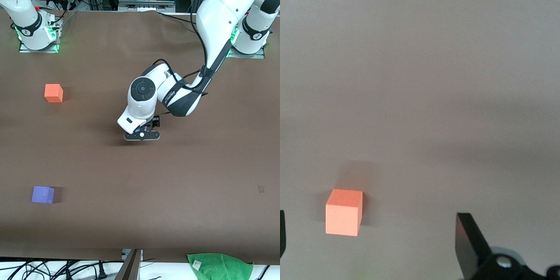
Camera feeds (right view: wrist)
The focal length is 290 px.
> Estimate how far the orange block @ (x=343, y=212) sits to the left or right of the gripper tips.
7.6 centimetres left
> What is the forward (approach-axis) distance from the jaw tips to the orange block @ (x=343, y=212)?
approximately 35.4 centimetres
